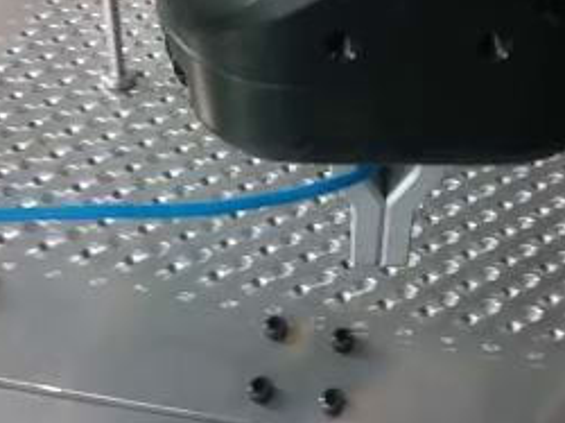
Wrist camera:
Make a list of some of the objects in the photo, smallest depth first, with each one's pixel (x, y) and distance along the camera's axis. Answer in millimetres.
- black bolt: [261, 390]; 281 mm
- black bolt: [331, 401]; 281 mm
- black bolt: [276, 329]; 300 mm
- black bolt: [342, 340]; 302 mm

